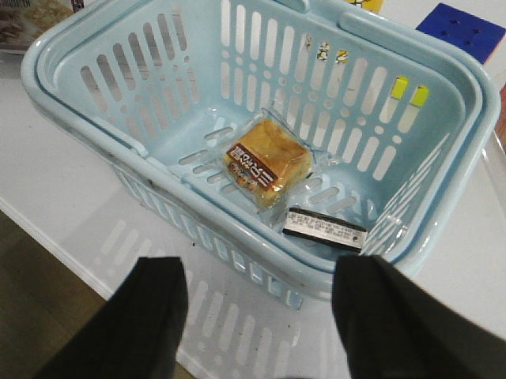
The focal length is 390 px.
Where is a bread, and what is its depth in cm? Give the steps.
Pixel: (267, 161)
Edge pixels: (242, 187), (293, 137)
Span in pixels = sqrt((293 - 242)^2 + (187 - 137)^2) = 71 px
Actual span ≈ 7.6 cm
Depth = focal length * actual span / span in pixels = 390 * 7.6 / 71 = 41.7 cm
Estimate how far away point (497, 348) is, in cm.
6.7
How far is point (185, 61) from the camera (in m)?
0.434
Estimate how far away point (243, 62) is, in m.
0.432
